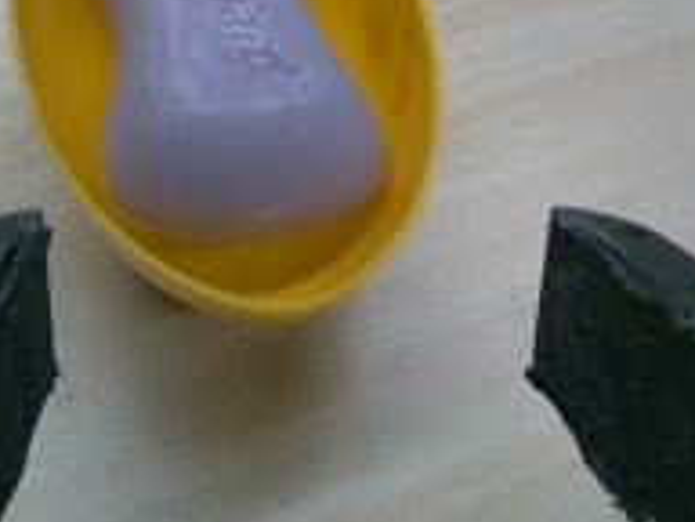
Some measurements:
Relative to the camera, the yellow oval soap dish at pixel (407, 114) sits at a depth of 155 millimetres.
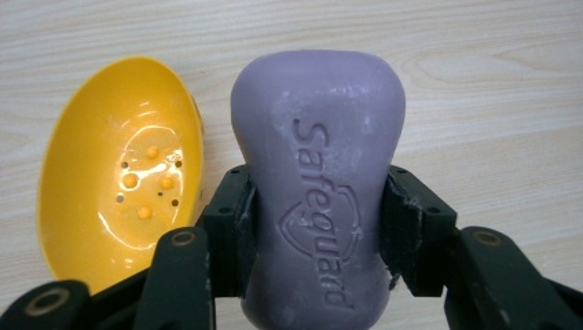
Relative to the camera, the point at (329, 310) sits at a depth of 82 millimetres.
